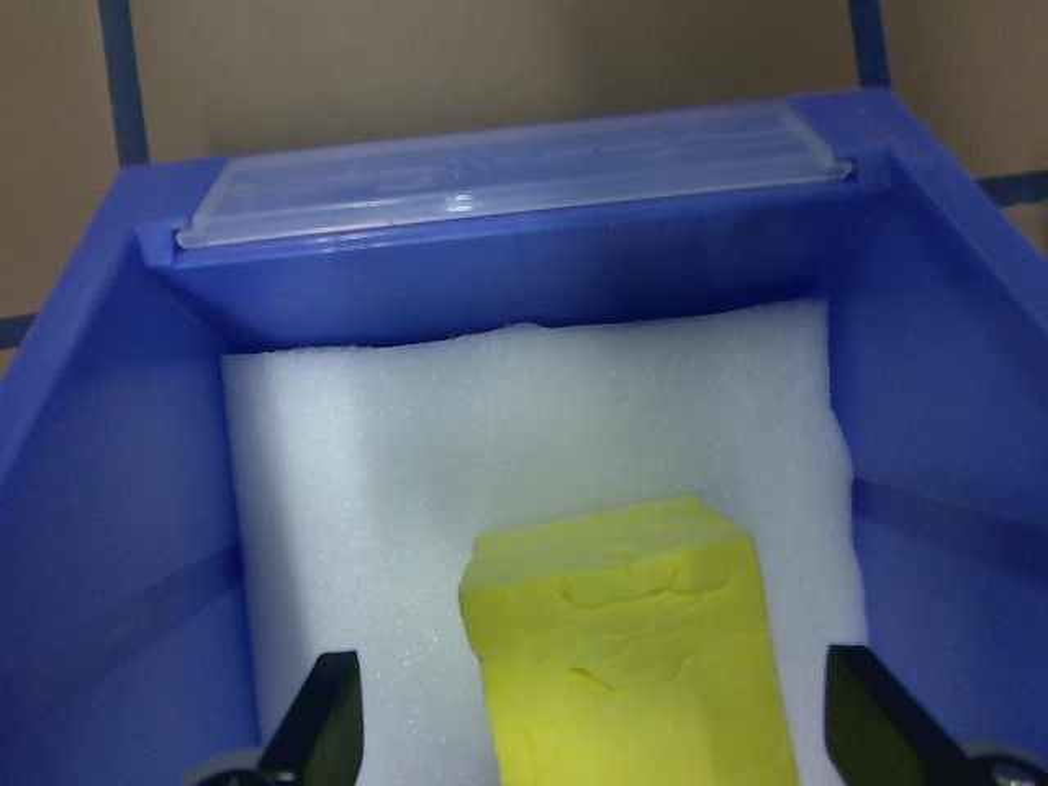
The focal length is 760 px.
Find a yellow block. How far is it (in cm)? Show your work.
Location: (631, 647)
Endpoints: (483, 688), (770, 635)
Apparent size = sqrt((770 - 483)^2 + (688 - 635)^2) = 292 px
Physical size ≈ 5.9 cm
Distance = focal length * physical size / apparent size = 760 * 5.9 / 292 = 15.4 cm
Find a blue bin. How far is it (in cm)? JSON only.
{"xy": [506, 262], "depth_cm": 18.7}
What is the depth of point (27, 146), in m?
0.242
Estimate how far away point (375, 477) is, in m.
0.212
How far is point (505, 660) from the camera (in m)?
0.152
